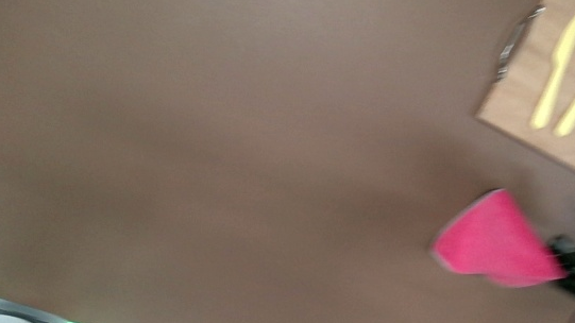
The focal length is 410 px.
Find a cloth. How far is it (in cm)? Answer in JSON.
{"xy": [491, 241], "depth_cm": 67.7}
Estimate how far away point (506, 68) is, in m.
0.619
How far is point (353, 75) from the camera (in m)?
0.601
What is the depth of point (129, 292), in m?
0.681
